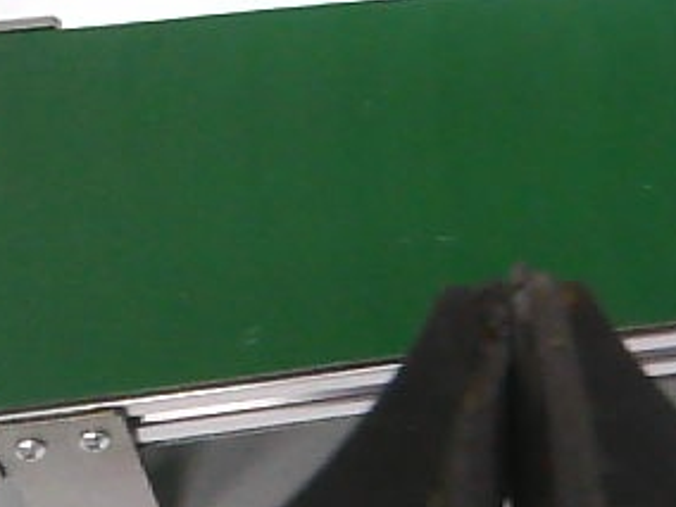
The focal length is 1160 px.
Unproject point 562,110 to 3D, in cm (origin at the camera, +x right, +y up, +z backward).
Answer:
(7.1, 4.5, -36.3)

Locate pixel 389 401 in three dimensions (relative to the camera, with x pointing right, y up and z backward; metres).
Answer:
(0.004, -0.011, -0.094)

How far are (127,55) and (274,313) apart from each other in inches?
4.81

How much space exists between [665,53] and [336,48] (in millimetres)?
111

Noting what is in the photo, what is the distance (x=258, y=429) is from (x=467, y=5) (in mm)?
163

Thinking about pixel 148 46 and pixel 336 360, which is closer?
pixel 336 360

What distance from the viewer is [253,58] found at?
39.3 centimetres

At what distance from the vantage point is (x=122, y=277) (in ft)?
1.116

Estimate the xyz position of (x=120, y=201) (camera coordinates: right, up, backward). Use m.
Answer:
(-0.063, 0.016, -0.358)

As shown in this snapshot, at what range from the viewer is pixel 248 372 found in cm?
31.5

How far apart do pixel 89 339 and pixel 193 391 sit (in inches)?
1.32

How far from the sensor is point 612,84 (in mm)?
367

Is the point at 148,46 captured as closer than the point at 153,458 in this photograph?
No

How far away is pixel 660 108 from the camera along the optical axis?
359 mm

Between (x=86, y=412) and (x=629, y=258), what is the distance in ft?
0.486

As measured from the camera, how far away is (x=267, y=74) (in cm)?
38.7

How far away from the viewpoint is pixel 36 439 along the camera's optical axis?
12.61 inches

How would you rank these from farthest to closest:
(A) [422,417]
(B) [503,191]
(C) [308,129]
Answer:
(C) [308,129]
(B) [503,191]
(A) [422,417]

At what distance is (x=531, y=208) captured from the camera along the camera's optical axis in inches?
13.34

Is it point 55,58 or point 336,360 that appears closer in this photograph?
point 336,360

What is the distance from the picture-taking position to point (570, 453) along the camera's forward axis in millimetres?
83

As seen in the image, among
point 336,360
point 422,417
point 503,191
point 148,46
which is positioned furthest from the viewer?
point 148,46

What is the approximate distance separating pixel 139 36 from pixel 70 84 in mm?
29
